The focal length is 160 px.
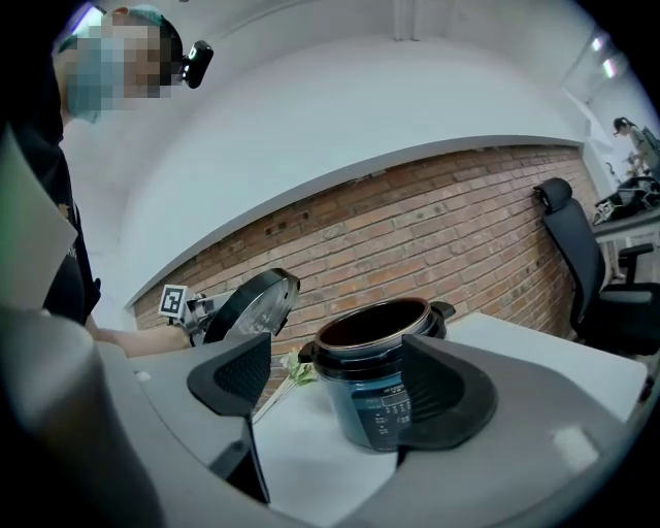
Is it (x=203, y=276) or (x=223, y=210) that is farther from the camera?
(x=203, y=276)

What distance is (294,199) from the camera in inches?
23.91

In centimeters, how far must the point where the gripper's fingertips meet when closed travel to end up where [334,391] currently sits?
15.1

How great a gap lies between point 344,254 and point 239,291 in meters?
0.45

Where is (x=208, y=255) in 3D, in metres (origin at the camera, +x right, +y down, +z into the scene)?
(-0.707, -0.028, 0.758)

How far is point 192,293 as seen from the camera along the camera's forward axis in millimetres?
264

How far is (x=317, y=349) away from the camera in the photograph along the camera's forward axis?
221mm

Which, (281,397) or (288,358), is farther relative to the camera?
(288,358)

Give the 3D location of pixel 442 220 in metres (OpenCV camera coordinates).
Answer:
(0.451, -0.163, 0.547)

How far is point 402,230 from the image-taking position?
57.6 cm

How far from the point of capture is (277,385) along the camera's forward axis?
60.8cm

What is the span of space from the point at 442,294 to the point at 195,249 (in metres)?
1.17

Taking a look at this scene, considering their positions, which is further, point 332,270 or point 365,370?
point 332,270

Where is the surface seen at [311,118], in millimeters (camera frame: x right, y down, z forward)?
(-89, -631, 547)

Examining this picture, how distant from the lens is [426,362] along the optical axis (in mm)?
62

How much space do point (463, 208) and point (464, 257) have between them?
211mm

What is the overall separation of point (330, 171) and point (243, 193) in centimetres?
36.9

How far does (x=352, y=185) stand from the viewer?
0.63 meters

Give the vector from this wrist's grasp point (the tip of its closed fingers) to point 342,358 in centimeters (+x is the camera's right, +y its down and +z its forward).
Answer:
(2.1, 7.6, 7.8)

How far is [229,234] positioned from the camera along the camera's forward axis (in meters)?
0.74

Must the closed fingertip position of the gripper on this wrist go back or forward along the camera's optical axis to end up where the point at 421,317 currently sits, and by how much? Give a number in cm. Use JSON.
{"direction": "forward", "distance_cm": 8.3}

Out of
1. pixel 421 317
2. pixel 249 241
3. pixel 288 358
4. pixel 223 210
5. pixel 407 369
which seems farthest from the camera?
pixel 249 241

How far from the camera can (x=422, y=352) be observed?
65 mm

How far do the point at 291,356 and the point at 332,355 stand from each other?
1.311 feet

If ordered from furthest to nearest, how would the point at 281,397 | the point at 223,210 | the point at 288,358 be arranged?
the point at 223,210
the point at 288,358
the point at 281,397

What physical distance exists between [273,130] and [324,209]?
0.46 metres

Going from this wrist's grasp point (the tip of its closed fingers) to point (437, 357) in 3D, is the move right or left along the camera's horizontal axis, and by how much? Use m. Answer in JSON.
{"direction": "right", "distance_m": 0.055}
